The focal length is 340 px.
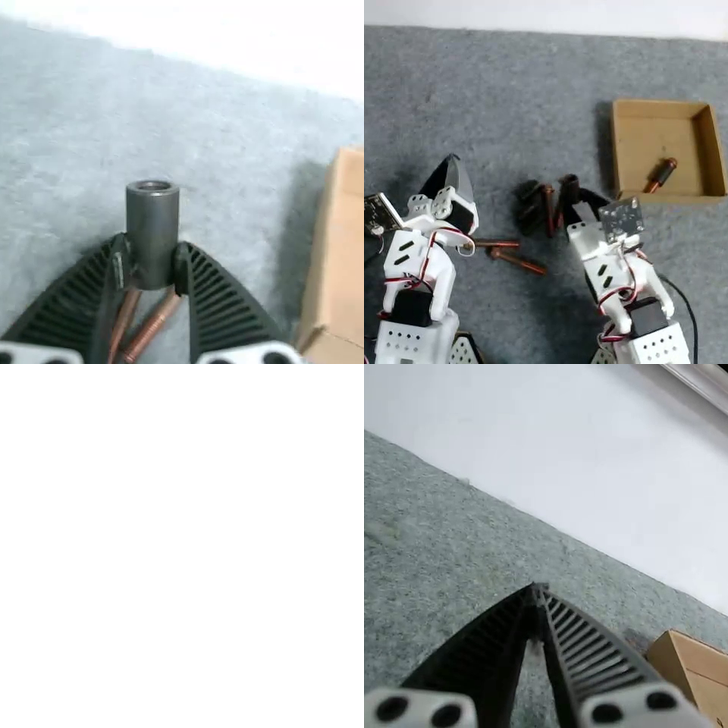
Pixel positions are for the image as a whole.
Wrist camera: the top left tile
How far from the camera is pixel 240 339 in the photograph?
0.269ft

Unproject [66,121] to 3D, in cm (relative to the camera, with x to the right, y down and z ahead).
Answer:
(-11.8, -6.2, 34.4)

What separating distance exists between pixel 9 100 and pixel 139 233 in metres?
0.316

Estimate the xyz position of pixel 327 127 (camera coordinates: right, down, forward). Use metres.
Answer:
(0.151, -0.057, 0.363)

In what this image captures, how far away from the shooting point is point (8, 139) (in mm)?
318

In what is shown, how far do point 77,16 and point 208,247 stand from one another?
0.410m

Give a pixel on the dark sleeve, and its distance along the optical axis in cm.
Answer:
(152, 220), 12.0 cm

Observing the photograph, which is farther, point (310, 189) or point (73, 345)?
point (310, 189)

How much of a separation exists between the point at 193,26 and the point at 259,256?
318mm

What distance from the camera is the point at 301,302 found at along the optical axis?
218 mm

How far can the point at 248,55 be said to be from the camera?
0.433m

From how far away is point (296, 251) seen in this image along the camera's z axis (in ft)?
0.811

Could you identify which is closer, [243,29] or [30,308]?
[30,308]

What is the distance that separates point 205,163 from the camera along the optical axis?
0.310m

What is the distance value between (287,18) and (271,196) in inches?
8.98

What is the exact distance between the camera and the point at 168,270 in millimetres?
127

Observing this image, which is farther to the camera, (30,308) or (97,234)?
(97,234)

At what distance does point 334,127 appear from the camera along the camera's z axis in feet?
1.199
